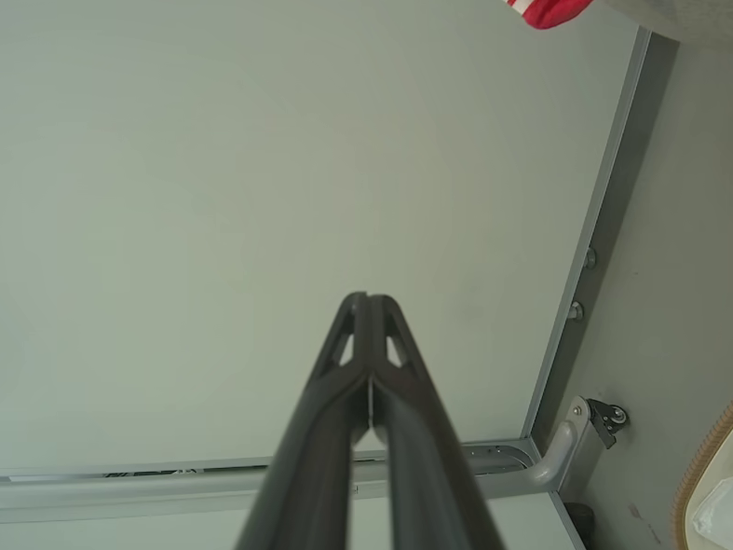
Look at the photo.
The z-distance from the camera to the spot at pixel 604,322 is 80.3 cm.
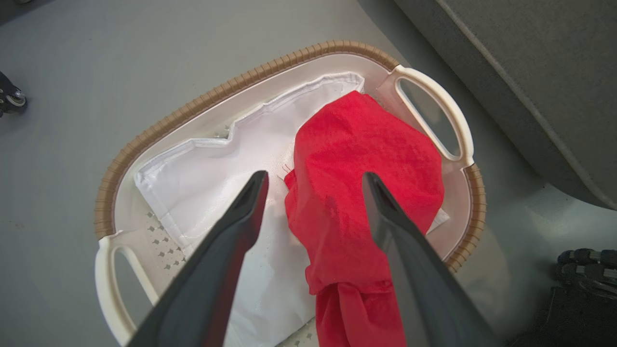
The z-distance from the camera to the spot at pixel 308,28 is 40.7 cm.
